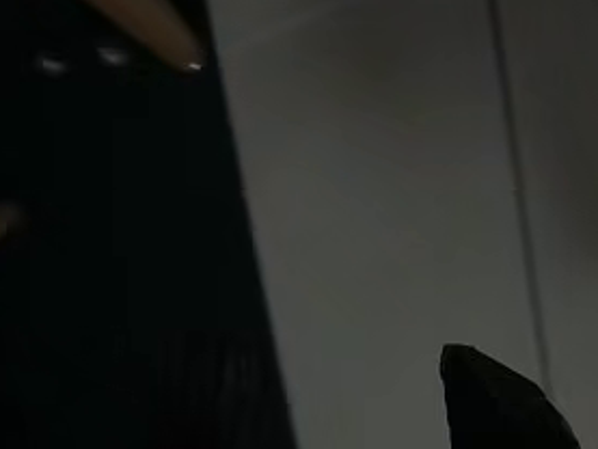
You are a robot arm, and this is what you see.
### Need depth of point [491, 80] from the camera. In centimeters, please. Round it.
It's roughly 58 centimeters from the lens.

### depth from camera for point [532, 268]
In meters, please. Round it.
It's about 0.59 meters away.

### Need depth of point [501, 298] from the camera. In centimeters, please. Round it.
Roughly 59 centimeters.

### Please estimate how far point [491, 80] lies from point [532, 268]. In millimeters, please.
About 127 millimeters apart.

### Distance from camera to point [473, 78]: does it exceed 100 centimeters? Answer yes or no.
No.

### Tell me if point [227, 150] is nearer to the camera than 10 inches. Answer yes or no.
No.

